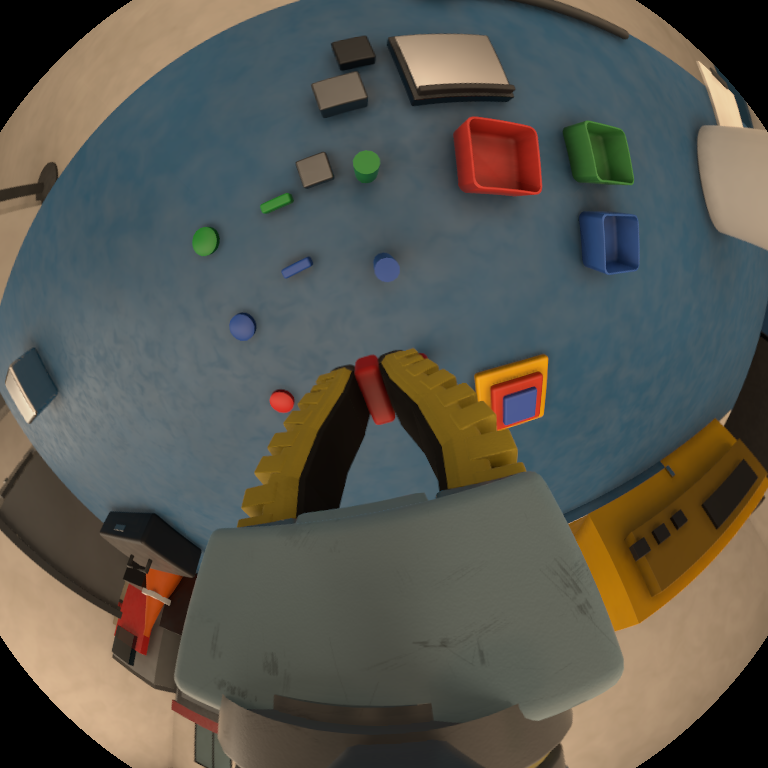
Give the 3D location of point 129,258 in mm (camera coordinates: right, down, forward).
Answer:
(-354, -175, 240)

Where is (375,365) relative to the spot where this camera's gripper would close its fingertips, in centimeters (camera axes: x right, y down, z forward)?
(0.1, -1.0, -1.3)

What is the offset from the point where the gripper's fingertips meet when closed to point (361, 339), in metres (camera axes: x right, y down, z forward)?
(-0.023, -0.056, 0.199)

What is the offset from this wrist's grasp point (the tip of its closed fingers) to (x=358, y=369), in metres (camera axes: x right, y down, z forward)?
(-0.007, -0.008, -0.013)

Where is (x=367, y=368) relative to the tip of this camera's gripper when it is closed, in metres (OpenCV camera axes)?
(-0.003, -0.008, -0.014)

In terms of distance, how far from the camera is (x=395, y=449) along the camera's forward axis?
0.446 m

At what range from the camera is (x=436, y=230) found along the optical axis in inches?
10.72

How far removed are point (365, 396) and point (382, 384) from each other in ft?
0.034

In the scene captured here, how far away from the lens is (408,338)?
343mm

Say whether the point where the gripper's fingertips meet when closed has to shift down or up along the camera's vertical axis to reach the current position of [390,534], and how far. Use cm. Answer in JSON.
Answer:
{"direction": "down", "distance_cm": 2.6}

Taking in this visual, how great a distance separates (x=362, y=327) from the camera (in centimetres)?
33.1

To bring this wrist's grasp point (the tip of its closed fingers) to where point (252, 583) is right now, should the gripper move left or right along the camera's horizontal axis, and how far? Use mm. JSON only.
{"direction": "left", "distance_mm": 21}

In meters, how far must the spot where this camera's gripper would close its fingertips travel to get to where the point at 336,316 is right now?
0.205

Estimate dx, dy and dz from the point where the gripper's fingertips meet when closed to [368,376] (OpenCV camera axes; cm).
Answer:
(-0.2, -0.5, -1.3)

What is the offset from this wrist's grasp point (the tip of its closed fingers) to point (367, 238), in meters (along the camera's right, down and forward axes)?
(-0.013, -0.160, 0.134)

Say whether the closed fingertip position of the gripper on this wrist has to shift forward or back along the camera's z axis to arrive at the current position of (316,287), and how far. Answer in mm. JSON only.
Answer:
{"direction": "forward", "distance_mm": 160}

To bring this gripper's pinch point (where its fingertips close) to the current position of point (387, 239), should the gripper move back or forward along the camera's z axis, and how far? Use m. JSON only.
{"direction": "forward", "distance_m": 0.136}

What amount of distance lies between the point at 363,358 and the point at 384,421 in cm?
3.4

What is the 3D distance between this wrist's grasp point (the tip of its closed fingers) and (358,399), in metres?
0.014
